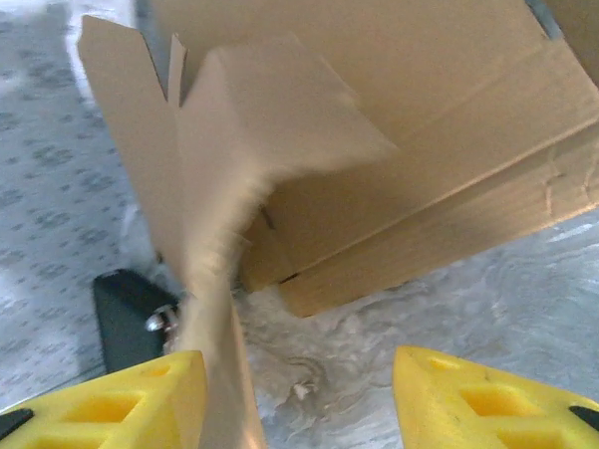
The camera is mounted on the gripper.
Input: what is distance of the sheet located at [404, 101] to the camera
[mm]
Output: Approximately 290 mm.
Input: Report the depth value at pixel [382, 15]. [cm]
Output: Approximately 29 cm.
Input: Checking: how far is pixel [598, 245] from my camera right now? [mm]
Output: Approximately 234 mm.
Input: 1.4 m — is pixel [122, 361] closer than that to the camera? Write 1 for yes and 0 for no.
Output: 1
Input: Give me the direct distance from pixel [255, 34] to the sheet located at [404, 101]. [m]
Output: Approximately 0.16 m.
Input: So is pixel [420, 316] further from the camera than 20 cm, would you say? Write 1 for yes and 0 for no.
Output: 1
